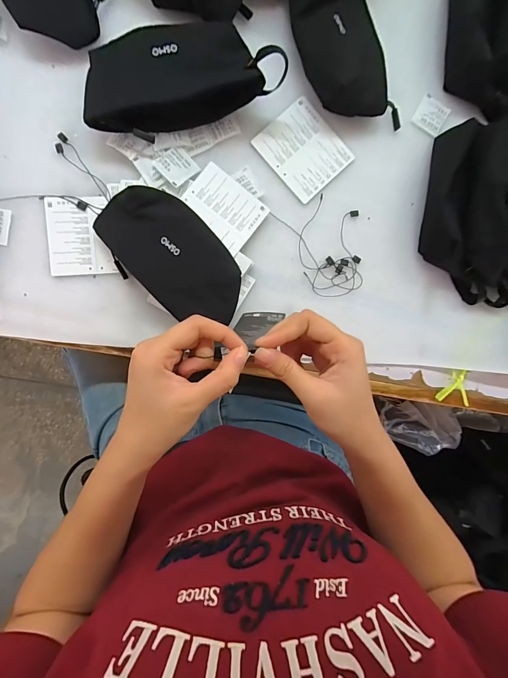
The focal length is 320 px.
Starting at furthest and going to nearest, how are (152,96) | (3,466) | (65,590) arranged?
(3,466), (152,96), (65,590)

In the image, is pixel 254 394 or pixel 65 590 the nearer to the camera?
pixel 65 590

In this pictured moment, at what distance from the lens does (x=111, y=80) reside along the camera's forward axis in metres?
0.34

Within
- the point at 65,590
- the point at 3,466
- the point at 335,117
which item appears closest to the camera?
the point at 65,590

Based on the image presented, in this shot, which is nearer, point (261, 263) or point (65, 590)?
point (65, 590)

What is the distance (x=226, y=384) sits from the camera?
8.87 inches

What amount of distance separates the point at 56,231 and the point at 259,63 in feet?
0.97

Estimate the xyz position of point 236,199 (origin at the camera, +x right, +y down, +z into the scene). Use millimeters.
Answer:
(-21, -168, 381)

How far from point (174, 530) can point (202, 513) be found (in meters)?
0.03

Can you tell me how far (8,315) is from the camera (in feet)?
1.20

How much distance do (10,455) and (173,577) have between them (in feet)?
3.99

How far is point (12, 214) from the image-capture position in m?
0.37

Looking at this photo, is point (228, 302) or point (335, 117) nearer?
point (228, 302)

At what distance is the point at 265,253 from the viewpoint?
391mm

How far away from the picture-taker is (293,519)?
0.26 metres

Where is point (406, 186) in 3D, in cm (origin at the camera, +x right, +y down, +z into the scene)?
(19.7, -19.8, 40.9)

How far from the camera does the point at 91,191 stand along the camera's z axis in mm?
373

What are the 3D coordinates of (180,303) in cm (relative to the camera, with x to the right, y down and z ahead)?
(-7.8, -3.8, 33.9)

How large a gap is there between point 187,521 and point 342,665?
0.492 feet

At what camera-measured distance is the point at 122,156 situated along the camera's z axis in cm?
37.0

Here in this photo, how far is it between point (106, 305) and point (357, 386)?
301 mm

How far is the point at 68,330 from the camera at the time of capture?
1.230 ft

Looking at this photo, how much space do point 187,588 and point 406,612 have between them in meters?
0.14
